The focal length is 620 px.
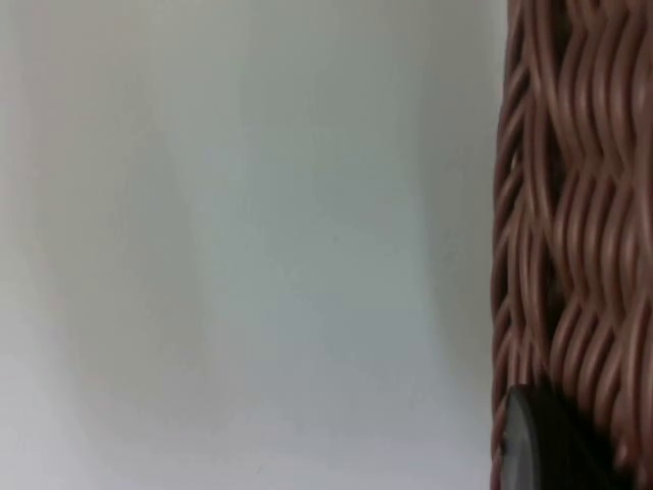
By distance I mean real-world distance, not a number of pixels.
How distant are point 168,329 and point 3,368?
0.063m

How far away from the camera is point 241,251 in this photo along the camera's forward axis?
0.904 ft

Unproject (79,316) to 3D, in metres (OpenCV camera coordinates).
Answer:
(-0.101, 0.024, 0.254)

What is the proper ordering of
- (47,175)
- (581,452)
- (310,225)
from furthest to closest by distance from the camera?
(310,225) > (47,175) > (581,452)

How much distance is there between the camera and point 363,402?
30.0cm

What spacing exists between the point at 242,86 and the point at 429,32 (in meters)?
0.096

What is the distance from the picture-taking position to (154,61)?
0.851ft

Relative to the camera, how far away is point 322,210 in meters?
0.288

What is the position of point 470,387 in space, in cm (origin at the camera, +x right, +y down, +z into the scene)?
(7.2, 6.7, 32.0)

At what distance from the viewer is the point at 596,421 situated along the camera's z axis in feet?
0.308

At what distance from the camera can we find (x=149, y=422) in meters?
0.266

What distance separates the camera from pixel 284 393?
286 mm

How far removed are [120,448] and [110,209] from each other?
0.325 ft

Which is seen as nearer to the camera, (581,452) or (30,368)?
(581,452)

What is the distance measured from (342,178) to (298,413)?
0.364 ft

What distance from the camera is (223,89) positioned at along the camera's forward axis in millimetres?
270

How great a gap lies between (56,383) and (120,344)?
0.028 m

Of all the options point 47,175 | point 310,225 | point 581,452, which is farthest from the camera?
point 310,225

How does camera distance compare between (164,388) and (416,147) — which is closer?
(164,388)

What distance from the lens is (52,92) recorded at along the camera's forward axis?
247mm

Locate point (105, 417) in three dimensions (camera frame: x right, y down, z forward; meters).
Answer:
(-0.092, 0.066, 0.259)

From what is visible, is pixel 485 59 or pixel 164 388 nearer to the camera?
pixel 164 388

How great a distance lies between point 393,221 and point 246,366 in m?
0.097
